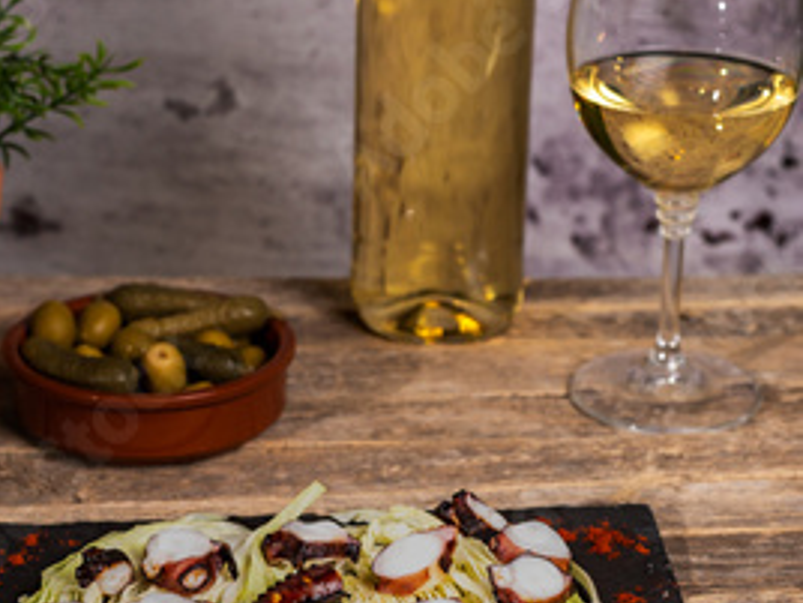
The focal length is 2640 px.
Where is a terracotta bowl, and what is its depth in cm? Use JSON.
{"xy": [151, 412], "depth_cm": 101.4}
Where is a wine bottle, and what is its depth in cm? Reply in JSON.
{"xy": [447, 19], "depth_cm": 108.9}
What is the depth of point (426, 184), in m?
1.113
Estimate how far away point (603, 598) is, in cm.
92.7
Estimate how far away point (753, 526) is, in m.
0.990
